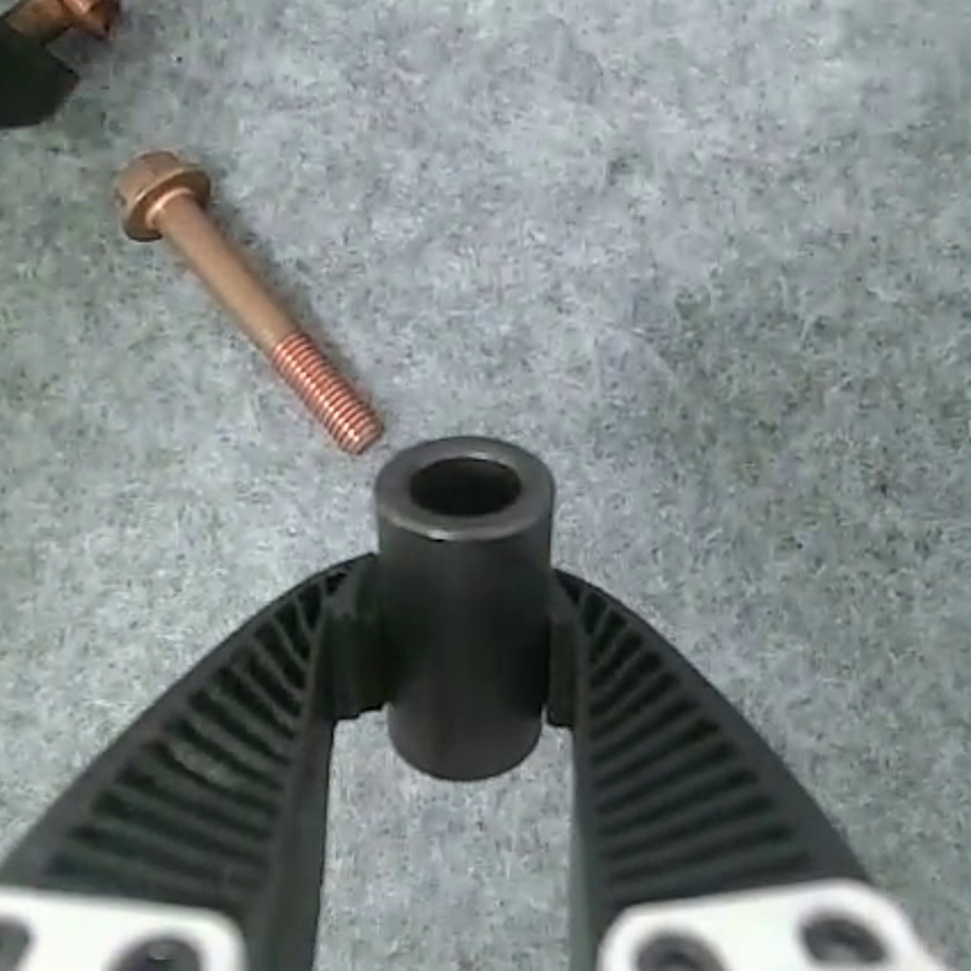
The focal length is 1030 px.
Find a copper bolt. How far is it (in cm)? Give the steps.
Position in the image: (165, 193)
Edge pixels: (127, 166), (376, 415)
Apparent size = sqrt((376 - 127)**2 + (415 - 166)**2) = 352 px
True size ~ 7.2 cm
Distance from the camera = focal length * true size / apparent size = 1030 * 7.2 / 352 = 21.1 cm
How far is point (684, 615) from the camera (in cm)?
19.8
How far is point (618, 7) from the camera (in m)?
0.22
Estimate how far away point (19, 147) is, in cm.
23.2
